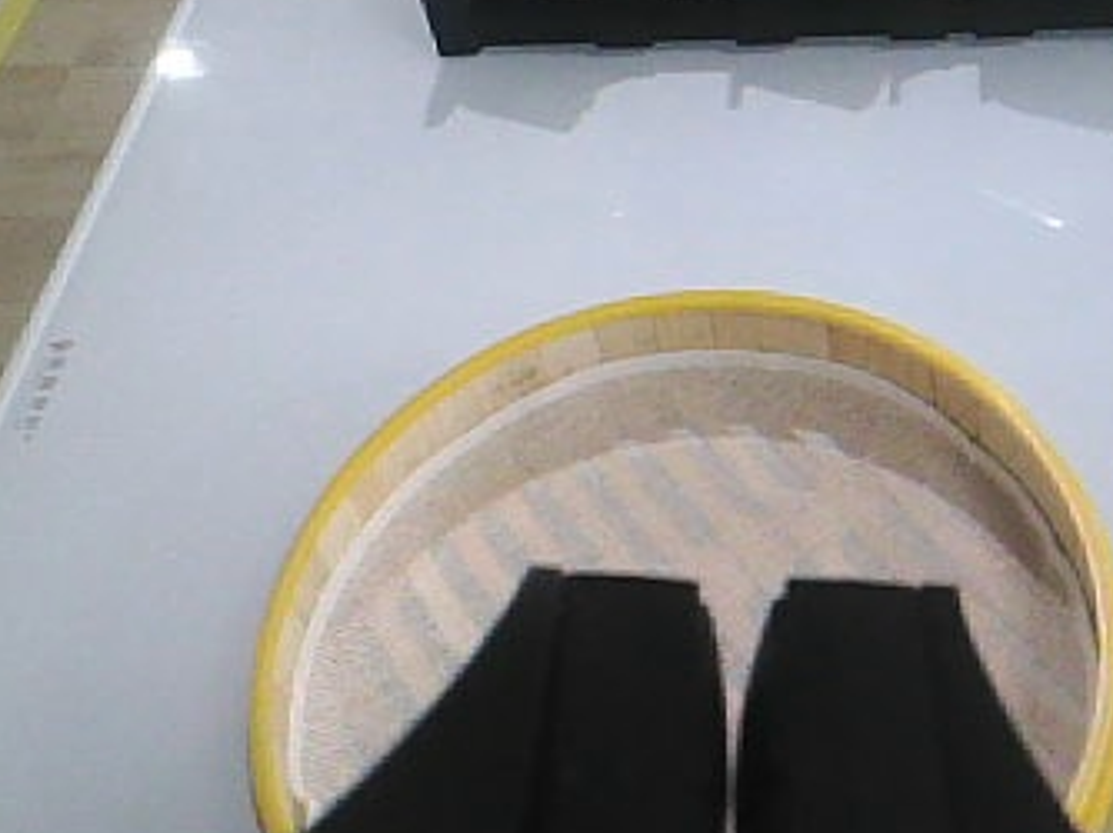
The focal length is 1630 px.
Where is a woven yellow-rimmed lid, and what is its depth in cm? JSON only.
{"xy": [731, 444], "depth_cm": 49.4}
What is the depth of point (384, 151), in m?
0.629
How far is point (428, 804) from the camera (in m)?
0.084
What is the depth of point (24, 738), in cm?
47.9
